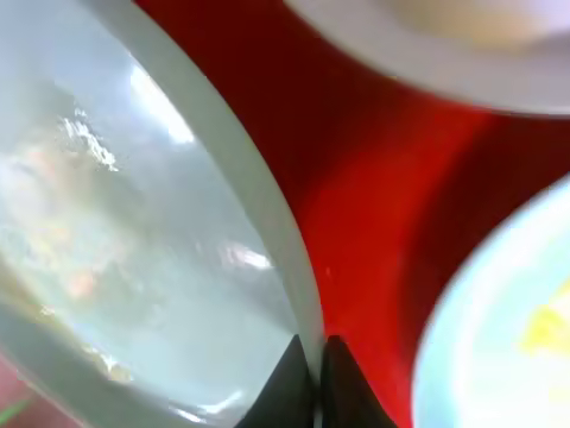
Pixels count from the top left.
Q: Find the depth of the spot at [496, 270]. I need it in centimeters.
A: about 10.8 cm
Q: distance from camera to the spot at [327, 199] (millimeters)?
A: about 128 mm
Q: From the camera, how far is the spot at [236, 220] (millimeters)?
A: about 115 mm
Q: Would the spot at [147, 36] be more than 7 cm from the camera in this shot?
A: yes
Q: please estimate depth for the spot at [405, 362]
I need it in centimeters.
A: about 13.2 cm
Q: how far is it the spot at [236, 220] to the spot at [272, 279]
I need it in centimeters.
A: about 2.0 cm
